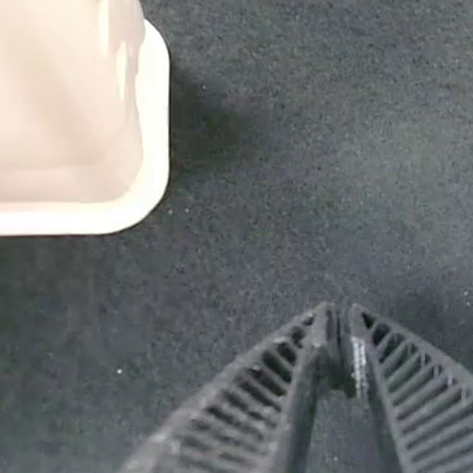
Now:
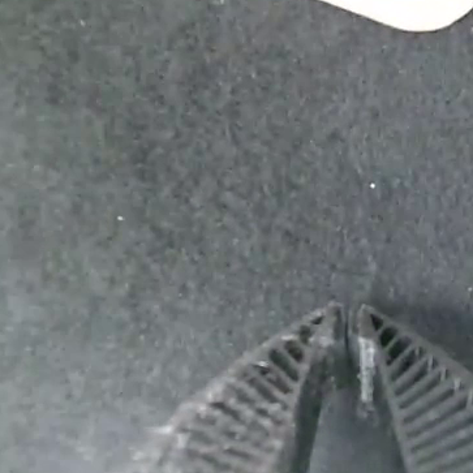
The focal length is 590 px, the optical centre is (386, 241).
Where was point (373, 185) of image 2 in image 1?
[117, 371]
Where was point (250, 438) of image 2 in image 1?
moved
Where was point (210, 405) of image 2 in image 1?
on the gripper
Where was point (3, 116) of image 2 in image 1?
out of view
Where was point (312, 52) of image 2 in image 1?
[31, 277]
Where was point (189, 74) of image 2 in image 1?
out of view
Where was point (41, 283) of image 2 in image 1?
out of view
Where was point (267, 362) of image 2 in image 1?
on the gripper
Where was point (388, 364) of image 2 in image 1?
on the gripper
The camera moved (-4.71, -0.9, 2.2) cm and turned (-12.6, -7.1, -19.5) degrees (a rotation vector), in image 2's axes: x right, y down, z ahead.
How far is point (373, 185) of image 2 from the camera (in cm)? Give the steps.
In image 1: (117, 371)
Lens distortion: small
Without the rotation = (117, 371) rotated by (12.6, 7.1, 19.5) degrees = (197, 159)
Parallax in x = 197 - 373 = -176 px
Pixels from centre = 197 - 386 = -189 px
Depth = (focal length * move right - pixels from centre * move ahead) / parallax = (590 * (-4.71) - (-189) * 2.2) / (-176) = (-2778.9 - (-415.8)) / (-176) = -2363.1 / (-176) = 13.4 cm
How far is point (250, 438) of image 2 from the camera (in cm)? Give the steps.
In image 1: it moved, so can't triangulate
Estimated depth ≈ 8.7 cm
